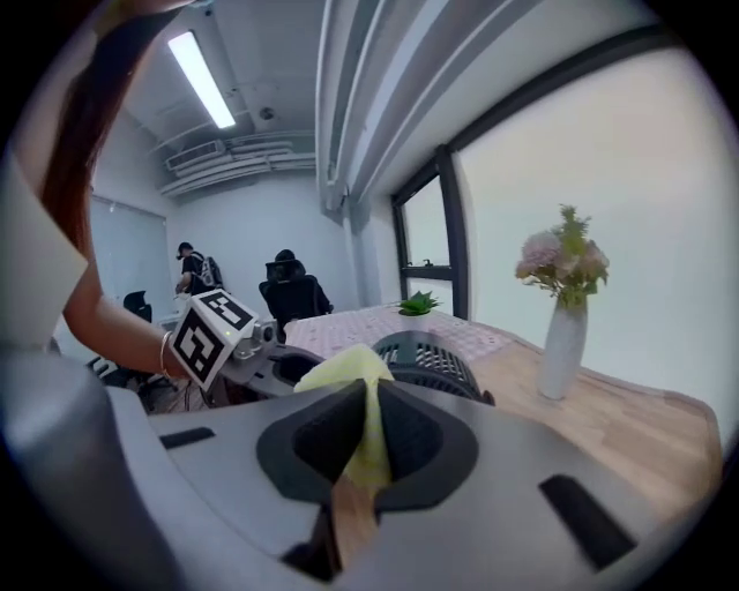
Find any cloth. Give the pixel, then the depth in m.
[348, 368], 0.12 meters

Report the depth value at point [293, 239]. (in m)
That's 2.54 meters.

